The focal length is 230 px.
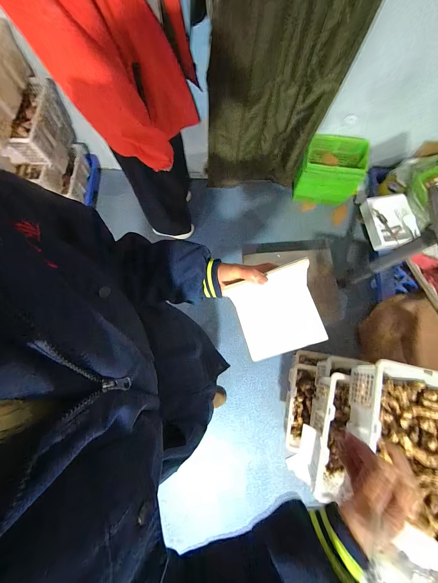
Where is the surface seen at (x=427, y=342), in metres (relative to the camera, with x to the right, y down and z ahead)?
(0.979, 0.242, 1.080)

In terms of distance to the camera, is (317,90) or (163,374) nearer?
(163,374)

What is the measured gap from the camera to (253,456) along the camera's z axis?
1.16 m

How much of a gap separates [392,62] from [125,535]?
5.251 feet

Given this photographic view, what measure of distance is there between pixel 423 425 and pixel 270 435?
2.470ft

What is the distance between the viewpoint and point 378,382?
57.9 cm

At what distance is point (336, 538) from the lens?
0.24 m

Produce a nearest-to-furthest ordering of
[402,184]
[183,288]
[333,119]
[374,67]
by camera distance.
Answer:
[183,288] < [374,67] < [333,119] < [402,184]

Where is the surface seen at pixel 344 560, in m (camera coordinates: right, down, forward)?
(0.124, 0.266, 0.227)

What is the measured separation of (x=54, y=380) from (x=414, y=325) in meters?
1.45

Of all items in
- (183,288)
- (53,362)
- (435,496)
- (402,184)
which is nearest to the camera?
(53,362)

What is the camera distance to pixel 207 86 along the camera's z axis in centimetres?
109.1

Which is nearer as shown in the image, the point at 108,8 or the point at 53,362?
the point at 53,362

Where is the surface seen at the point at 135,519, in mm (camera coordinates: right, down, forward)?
(-67, 182, 183)

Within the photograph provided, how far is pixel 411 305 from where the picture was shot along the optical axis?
1.16 m

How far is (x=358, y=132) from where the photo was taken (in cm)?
123.6

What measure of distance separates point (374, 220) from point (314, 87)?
0.77m

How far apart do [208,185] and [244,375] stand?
129.6cm

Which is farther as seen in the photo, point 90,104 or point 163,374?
point 90,104

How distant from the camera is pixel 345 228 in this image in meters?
1.47

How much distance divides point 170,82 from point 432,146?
1429 millimetres

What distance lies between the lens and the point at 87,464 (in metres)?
0.18

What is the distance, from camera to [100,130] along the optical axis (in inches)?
28.61
